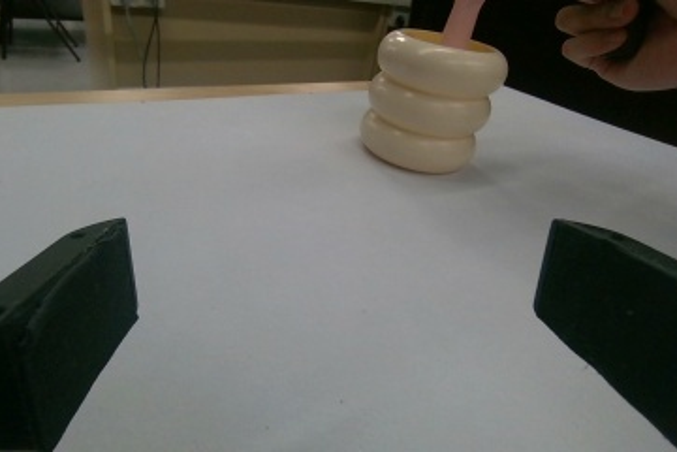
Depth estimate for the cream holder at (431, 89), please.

The cream holder at (431, 89) sits about 30.8cm away.

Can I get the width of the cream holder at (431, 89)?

It measures about 9.8cm.

